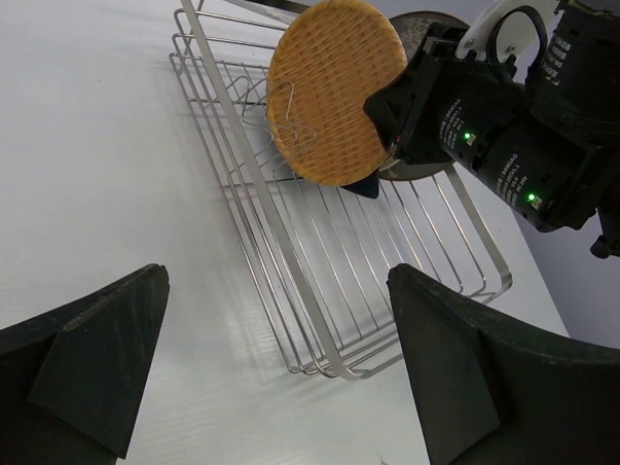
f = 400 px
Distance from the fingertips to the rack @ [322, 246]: 0.333 metres.
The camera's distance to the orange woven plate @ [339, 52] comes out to 0.384 metres.
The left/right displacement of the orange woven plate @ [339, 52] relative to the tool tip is 0.051 metres right.
